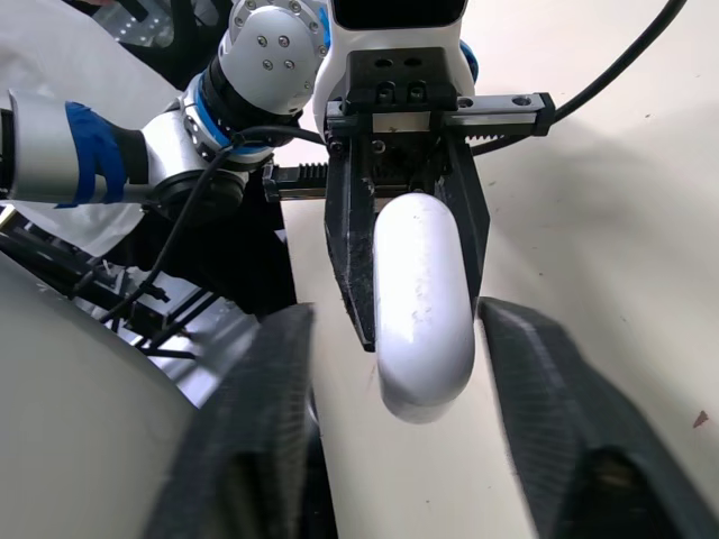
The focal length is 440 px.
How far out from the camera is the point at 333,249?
0.120 metres

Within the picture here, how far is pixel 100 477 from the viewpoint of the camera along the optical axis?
20.6cm

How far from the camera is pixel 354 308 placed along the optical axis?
10.3 centimetres

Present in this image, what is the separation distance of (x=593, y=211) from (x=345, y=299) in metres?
0.168

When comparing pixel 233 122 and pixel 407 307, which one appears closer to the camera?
pixel 407 307

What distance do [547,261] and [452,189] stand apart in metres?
0.108

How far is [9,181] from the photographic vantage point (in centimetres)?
25.3

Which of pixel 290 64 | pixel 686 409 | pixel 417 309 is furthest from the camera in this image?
pixel 290 64

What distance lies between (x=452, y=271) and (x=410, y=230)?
0.044 feet

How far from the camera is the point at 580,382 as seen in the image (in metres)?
0.065

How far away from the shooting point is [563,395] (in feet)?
0.208

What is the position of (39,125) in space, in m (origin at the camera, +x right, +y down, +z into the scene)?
(-0.188, -0.086, 0.252)

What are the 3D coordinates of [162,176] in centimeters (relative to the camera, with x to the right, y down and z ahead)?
(-13.4, -6.4, 29.2)

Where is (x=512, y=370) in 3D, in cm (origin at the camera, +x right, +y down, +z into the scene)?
(2.6, 1.7, 7.6)

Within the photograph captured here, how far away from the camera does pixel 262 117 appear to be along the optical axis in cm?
26.7

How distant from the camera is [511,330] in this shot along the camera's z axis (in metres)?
0.077

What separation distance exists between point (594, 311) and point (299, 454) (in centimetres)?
16.9

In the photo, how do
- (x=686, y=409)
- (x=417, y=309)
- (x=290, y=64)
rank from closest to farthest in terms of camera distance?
(x=417, y=309) → (x=686, y=409) → (x=290, y=64)

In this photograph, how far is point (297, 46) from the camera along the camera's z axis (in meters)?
0.227

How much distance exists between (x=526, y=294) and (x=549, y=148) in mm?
96

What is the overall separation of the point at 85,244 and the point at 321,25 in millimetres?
739

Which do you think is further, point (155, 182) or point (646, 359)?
point (155, 182)

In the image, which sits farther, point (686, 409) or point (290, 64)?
point (290, 64)
